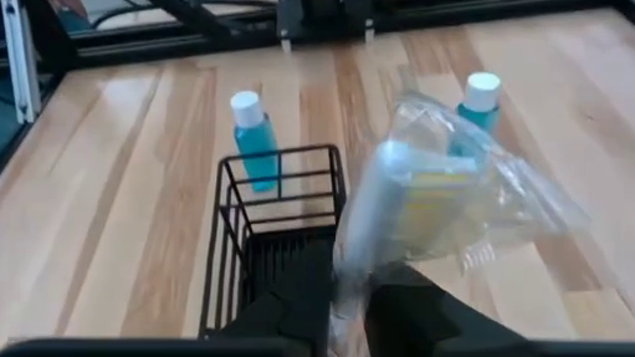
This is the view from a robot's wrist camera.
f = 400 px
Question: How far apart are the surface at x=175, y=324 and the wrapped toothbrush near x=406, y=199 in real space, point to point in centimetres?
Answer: 25.4 centimetres

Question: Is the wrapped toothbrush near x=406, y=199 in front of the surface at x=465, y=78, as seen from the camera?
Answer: yes

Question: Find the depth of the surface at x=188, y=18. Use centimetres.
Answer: 51.1 centimetres

